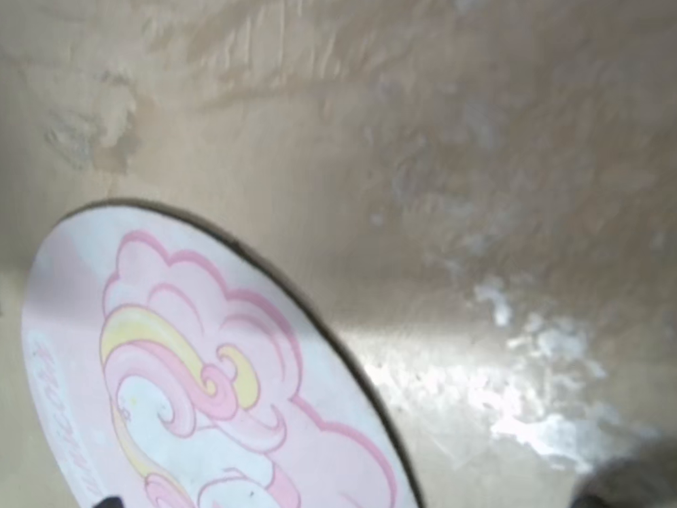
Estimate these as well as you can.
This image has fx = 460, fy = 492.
depth order point <379, 321> vs point <216, 449> - farther ... Point <216, 449>
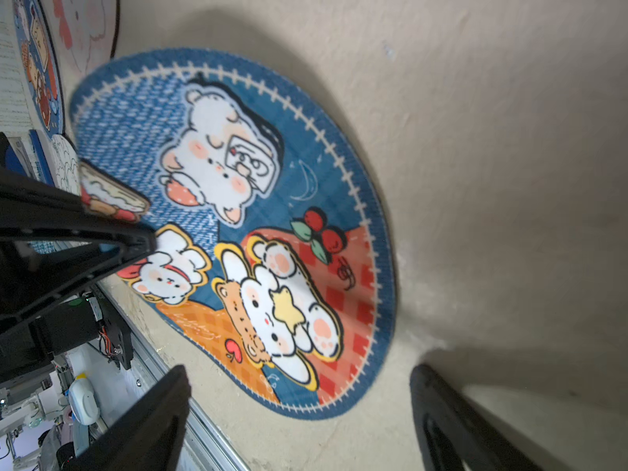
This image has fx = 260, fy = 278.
depth order point <571, 172> vs point <174, 71> - farther ... Point <174, 71>
